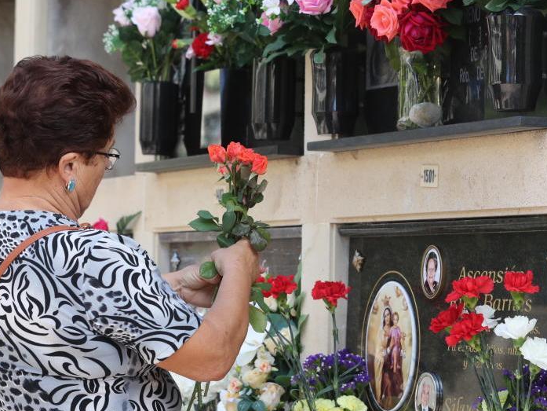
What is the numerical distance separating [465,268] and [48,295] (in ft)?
6.20

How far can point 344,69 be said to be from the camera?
453 cm

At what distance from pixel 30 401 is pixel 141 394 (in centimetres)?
23

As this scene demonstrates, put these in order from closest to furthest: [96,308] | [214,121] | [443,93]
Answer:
[96,308]
[443,93]
[214,121]

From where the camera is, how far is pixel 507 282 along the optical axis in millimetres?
3586

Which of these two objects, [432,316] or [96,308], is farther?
[432,316]

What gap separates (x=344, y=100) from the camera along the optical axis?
453 cm

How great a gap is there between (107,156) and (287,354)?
1964 millimetres

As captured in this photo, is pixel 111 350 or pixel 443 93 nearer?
pixel 111 350

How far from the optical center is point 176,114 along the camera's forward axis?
219 inches

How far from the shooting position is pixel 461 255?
420 cm

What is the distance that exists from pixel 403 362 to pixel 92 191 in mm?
1854

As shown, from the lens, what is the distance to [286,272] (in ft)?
16.8

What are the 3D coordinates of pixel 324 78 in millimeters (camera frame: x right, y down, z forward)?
(173, -431, 4532)

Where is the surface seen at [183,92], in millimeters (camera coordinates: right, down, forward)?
(-377, -472, 5561)

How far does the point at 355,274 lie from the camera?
4724mm

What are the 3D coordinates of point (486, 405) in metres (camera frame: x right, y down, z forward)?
(0.60, 0.56, 3.79)

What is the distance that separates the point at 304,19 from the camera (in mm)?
4395

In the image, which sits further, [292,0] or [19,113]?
[292,0]

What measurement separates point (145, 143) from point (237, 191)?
2550mm

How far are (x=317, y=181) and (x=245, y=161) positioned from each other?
5.86ft

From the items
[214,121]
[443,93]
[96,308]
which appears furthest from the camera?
[214,121]

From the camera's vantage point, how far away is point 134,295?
101 inches
